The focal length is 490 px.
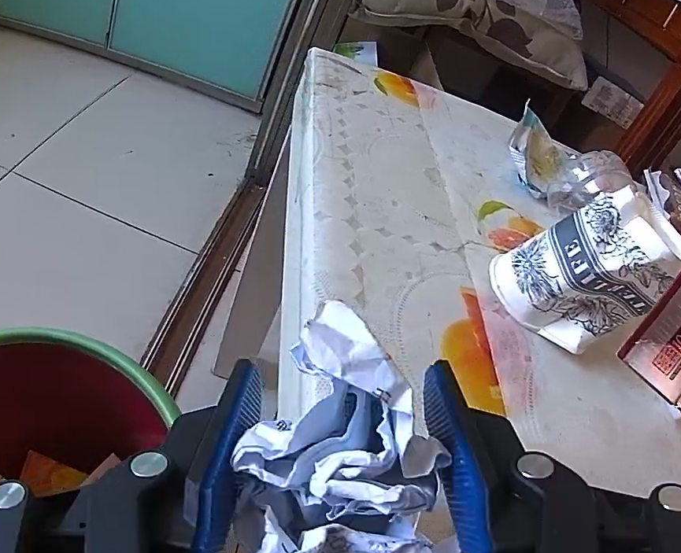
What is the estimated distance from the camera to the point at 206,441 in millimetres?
83

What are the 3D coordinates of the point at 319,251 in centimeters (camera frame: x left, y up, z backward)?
(0.9, 1.1, -20.6)

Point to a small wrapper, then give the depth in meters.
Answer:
(539, 150), 0.338 meters

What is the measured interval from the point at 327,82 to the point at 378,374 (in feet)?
0.907

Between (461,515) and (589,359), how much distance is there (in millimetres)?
182

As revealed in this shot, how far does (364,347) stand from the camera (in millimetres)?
87

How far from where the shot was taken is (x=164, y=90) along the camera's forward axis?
3.359 feet

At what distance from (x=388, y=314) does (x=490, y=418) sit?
10.4cm

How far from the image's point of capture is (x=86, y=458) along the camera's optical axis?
0.430 m

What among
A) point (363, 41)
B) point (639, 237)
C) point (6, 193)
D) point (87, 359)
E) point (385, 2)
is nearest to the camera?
point (639, 237)

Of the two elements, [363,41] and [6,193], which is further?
[363,41]

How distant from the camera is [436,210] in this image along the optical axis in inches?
10.26

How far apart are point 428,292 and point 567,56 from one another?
84.3cm

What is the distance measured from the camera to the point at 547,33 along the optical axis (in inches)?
31.43

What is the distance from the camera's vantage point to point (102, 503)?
6.5 cm

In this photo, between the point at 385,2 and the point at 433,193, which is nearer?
the point at 433,193

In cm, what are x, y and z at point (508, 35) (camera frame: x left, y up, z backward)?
(-32.4, 46.0, -80.5)

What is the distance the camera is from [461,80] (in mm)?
1433
